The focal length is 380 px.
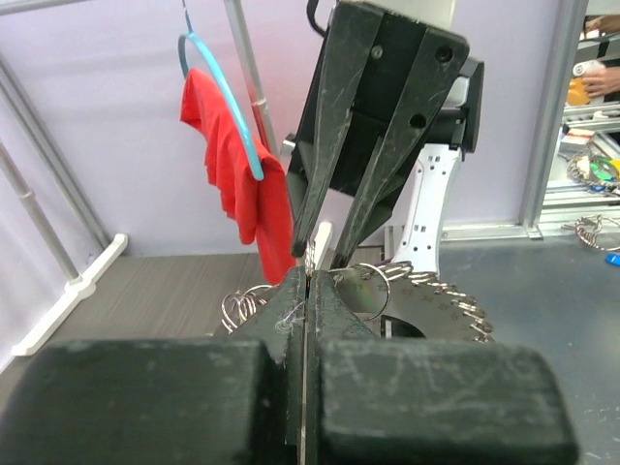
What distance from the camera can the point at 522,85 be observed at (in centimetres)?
63.5

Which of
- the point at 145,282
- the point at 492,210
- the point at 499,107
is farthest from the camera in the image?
the point at 145,282

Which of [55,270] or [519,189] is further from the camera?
[55,270]

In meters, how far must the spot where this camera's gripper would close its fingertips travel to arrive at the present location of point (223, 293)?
0.66

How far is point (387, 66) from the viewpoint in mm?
190

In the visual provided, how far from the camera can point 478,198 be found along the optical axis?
77.5 cm

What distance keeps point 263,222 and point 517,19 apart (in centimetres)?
49.9

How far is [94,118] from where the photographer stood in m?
0.79

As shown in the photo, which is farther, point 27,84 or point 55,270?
point 55,270

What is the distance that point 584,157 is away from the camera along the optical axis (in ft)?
3.05

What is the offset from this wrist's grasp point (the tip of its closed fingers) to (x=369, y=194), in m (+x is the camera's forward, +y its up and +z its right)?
(0.024, 0.035, 0.029)

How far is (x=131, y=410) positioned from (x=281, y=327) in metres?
0.06

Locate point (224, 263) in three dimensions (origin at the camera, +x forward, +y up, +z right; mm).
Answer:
(857, -65, -194)

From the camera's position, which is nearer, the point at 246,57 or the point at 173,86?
the point at 246,57

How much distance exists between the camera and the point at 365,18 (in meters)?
0.17

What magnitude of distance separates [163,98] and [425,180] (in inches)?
20.97

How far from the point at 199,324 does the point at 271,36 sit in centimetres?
53.1

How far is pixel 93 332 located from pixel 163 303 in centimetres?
14.2

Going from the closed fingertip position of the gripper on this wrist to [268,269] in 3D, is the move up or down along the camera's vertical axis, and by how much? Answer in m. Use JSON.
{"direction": "down", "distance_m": 0.037}

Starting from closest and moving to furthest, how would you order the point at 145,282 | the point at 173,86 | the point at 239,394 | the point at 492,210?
the point at 239,394, the point at 173,86, the point at 492,210, the point at 145,282

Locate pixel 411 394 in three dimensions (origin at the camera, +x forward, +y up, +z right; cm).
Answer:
(3.2, -1.4, 0.9)

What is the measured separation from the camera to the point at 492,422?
3.1cm

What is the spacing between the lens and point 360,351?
35 mm

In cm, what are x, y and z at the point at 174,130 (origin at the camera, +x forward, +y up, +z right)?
(77.9, 21.4, -27.9)

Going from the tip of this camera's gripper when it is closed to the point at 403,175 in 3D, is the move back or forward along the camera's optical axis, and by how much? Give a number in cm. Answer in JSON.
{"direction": "forward", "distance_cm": 6.4}

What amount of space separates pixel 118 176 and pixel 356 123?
81.7 cm

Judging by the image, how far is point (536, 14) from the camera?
57.1 cm
